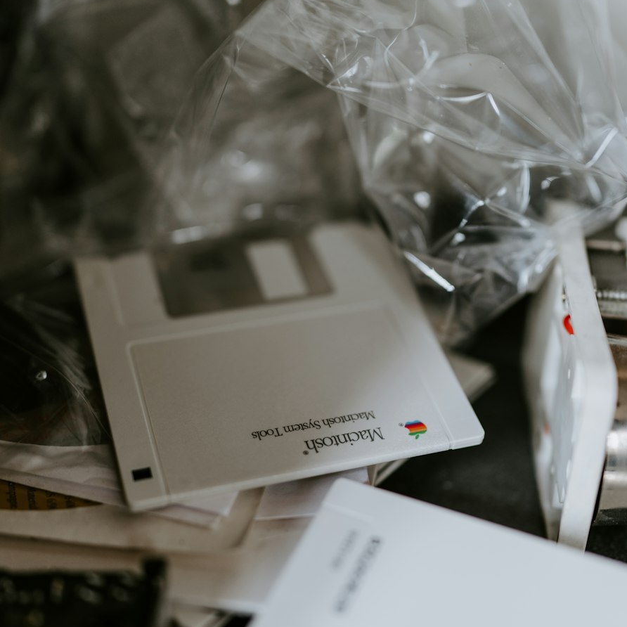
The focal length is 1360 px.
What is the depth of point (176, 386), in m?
0.344
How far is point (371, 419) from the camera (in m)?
0.337
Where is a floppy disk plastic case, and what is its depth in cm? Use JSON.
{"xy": [267, 363], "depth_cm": 35.2}
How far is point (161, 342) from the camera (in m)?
0.357
